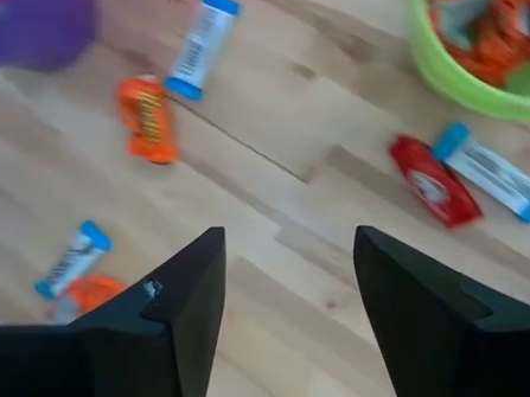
Prompt: To point the jaws dead-on at the green cup at pixel (515,30), how much should they move horizontally and vertically in the gripper frame, in centimeters?
Response: Right 15.9 cm, up 6.1 cm.

Prompt: How far is the fingertip position from the red sweet at pixel (432,181), in centimeters?
Response: Approx. 22.8 cm.

Prompt: Does the end effector need a leftward or rightward shift to align with the blue bar at pixel (490,172)?
Response: Right.

